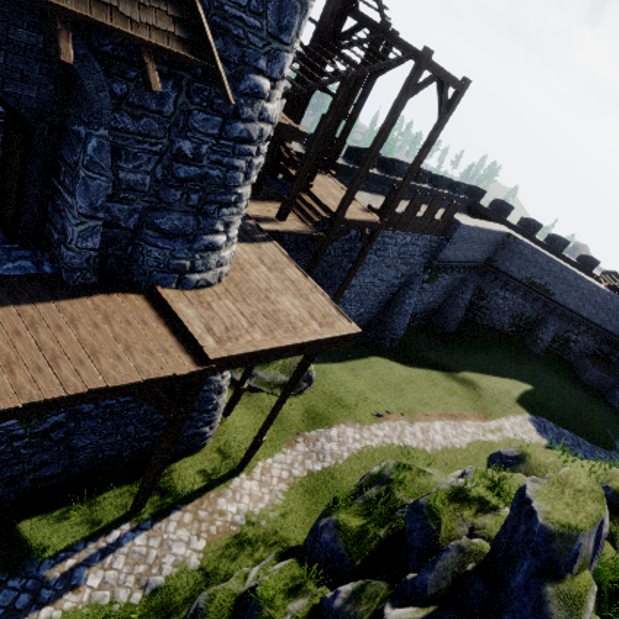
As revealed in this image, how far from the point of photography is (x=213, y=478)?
14.2 metres

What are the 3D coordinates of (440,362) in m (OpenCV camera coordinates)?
(8.85, 3.66, 30.60)

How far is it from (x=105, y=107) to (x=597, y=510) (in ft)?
37.0

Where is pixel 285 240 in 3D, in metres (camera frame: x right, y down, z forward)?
(-0.80, -2.40, 17.56)

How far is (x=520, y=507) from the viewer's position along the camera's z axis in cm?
815

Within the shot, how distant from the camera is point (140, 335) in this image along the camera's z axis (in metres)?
9.35

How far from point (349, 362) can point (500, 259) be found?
15.8 metres

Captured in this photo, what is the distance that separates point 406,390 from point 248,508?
1413 centimetres

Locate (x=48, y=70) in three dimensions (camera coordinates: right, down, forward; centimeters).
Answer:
(-405, -367, 833)

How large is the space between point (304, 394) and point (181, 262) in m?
11.3

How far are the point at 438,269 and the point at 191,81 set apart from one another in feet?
80.6

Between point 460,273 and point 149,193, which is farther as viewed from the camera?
point 460,273

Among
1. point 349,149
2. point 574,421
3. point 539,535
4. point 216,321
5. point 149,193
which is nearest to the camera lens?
point 539,535

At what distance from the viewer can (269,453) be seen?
16.3 m

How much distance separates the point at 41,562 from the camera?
10.5 m

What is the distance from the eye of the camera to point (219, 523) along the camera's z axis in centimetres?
1275

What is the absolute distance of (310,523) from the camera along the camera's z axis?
14.0 meters

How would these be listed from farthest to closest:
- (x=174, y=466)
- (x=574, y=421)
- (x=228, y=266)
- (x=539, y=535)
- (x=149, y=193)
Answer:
(x=574, y=421) → (x=174, y=466) → (x=228, y=266) → (x=149, y=193) → (x=539, y=535)

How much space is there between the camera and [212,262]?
11.2m

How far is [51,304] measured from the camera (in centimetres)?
898

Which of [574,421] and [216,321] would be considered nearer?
[216,321]

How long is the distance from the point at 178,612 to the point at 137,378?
243 inches

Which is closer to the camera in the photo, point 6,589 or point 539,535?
point 539,535
